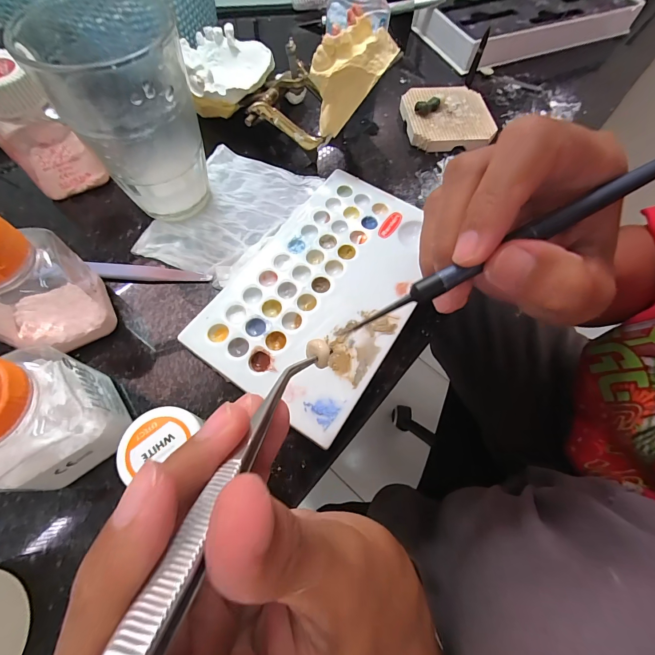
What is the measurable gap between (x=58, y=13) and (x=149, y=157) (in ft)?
0.58

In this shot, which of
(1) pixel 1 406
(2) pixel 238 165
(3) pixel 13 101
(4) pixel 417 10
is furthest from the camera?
(4) pixel 417 10

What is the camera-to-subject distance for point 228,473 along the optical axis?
0.08 metres

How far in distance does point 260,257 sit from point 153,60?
0.322ft

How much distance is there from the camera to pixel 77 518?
14.4 cm

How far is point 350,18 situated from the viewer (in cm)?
17.1

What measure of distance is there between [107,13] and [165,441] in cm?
28.9

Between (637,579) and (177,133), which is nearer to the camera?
(637,579)

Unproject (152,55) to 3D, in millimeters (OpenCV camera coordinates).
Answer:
(-71, -110, 129)

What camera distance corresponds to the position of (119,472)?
12.7cm

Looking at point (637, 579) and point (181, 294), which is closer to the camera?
point (637, 579)

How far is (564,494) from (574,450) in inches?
6.82

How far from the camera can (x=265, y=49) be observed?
0.24 metres

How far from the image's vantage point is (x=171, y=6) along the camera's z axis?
223 millimetres

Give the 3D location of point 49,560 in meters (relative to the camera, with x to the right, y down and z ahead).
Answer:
(-0.114, 0.095, 0.137)

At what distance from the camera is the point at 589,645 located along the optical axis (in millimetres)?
107

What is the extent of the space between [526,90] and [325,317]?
11.57 inches

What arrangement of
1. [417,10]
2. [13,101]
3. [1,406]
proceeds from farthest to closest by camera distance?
1. [417,10]
2. [13,101]
3. [1,406]

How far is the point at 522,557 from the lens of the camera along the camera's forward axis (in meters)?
0.14

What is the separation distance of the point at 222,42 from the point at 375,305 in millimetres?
230

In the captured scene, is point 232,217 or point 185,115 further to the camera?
point 232,217

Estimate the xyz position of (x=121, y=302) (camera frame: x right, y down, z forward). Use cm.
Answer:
(-11.7, -1.5, 18.7)

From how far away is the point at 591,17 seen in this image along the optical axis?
1.000ft
